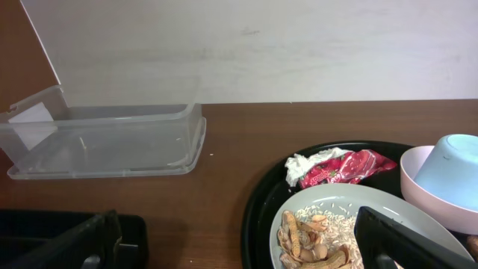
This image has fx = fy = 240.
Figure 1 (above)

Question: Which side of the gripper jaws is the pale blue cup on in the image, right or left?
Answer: right

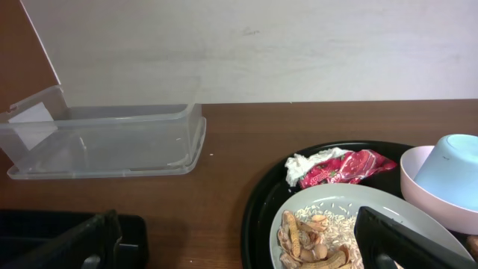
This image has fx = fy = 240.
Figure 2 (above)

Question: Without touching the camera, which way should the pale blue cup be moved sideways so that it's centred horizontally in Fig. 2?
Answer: left

